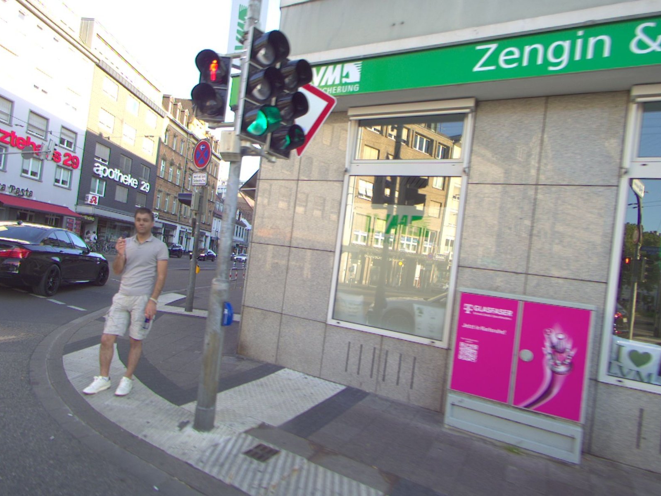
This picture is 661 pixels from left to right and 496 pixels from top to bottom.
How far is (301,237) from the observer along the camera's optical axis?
5.35 m

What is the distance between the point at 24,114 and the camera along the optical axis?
94.1ft

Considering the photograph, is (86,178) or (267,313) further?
(86,178)

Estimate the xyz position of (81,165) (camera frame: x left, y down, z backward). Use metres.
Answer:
(21.92, -6.96, -35.11)

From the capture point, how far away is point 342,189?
5.13 metres

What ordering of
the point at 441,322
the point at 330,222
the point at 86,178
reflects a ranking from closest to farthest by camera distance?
the point at 441,322
the point at 330,222
the point at 86,178

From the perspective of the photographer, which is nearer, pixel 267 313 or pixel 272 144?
pixel 272 144

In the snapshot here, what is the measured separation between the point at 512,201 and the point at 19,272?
323 inches

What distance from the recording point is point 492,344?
12.9ft

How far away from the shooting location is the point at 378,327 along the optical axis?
16.0 feet

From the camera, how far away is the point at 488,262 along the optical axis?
431 centimetres

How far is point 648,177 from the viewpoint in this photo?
150 inches

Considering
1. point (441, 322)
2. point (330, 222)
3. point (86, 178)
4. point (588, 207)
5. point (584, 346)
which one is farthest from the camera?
point (86, 178)

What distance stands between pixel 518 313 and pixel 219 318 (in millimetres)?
6437

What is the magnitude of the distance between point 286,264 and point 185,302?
6.28 meters

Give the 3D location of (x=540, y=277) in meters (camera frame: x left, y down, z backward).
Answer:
(-2.07, 0.28, -4.09)

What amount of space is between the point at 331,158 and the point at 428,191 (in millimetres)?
4013

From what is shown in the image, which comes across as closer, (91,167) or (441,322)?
(441,322)

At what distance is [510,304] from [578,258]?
793mm

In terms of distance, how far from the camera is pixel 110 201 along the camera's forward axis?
130 feet

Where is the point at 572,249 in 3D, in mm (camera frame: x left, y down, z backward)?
(-2312, 15, -4005)

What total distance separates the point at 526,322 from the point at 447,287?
89cm

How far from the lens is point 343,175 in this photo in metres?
5.16
